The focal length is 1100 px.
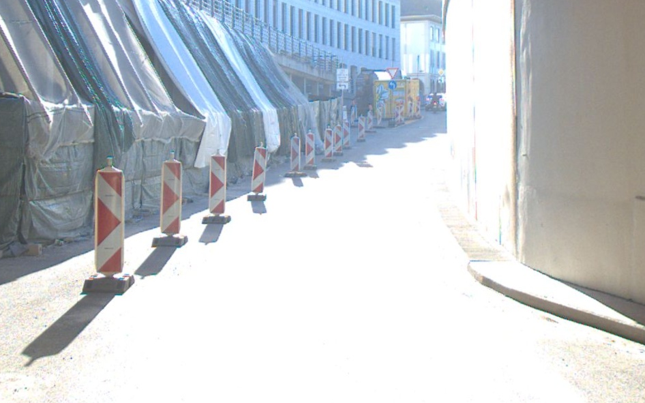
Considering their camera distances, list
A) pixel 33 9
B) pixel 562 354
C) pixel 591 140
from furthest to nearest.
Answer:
pixel 33 9 → pixel 591 140 → pixel 562 354

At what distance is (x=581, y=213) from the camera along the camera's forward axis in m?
11.2

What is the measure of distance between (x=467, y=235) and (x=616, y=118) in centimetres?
675

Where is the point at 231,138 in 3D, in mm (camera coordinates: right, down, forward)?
(-2558, -1676, 30888)

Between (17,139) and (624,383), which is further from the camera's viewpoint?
(17,139)

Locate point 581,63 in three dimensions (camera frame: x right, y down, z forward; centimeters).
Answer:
(262, -134, 1114)

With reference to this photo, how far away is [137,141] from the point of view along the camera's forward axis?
20695 millimetres

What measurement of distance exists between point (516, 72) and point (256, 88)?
26.6 metres

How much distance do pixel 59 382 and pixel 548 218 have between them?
6.61 meters

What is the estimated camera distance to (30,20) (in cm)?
1690

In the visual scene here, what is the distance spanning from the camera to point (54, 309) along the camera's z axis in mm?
10117

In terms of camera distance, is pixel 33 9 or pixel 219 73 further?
pixel 219 73

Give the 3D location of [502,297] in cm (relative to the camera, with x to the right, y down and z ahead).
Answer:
(181, 92, 1121)

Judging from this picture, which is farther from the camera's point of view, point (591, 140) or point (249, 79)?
point (249, 79)

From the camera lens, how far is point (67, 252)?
1504 cm

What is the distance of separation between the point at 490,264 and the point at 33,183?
6288 mm

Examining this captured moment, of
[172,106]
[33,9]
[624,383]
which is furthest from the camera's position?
[172,106]

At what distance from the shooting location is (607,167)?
10634 mm

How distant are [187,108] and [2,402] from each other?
841 inches

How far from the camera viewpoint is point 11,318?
31.4 ft

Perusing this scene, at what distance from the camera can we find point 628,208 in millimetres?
10286

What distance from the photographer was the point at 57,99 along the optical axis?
16.3 meters

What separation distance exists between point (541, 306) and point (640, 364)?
2.64 metres
